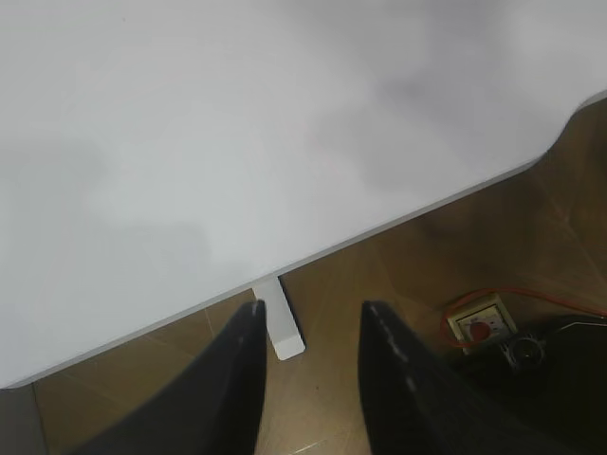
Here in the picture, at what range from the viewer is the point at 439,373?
8.4 cm

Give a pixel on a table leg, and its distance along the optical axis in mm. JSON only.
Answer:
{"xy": [285, 327], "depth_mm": 980}

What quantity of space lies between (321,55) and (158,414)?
1.054 ft

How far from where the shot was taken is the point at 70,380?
3.424ft

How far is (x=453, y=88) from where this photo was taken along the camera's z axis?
1.086 ft

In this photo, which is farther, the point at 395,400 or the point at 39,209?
the point at 39,209

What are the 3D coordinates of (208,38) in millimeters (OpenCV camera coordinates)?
(-75, -137, 371)

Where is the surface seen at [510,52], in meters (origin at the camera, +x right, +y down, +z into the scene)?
(0.147, -0.113, 0.333)

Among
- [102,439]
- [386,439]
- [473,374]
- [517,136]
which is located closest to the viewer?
[102,439]

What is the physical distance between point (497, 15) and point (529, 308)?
29.82 inches

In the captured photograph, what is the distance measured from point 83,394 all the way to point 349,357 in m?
0.588

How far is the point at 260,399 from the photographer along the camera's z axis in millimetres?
112

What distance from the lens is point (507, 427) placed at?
67 mm

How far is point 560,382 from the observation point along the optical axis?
75.4 cm

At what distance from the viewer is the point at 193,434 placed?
65 mm

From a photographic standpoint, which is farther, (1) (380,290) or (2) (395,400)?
(1) (380,290)

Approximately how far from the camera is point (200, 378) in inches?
3.20

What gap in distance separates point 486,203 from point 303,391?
1.835 feet
